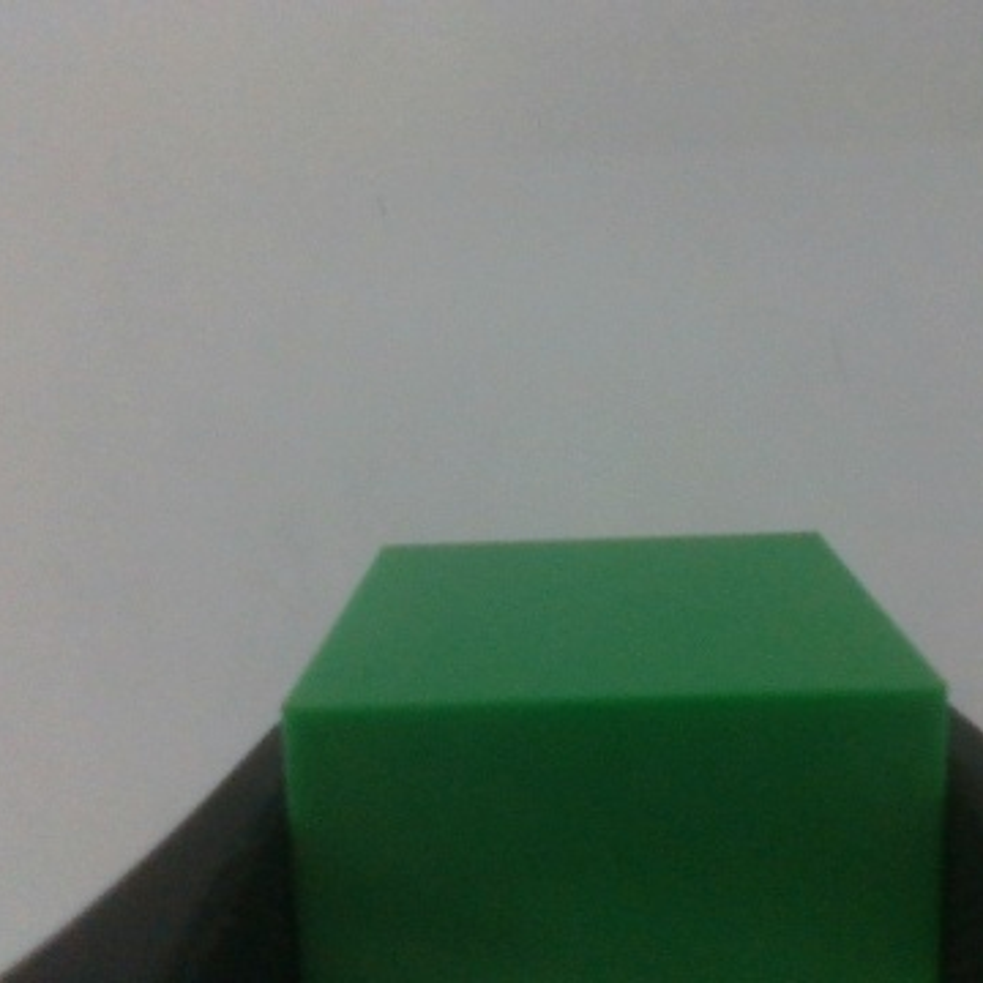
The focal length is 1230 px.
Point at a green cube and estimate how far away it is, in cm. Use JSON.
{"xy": [618, 727], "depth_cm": 10.2}
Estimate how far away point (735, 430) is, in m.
0.265
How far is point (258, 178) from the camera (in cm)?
26.2
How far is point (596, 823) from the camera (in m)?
0.103
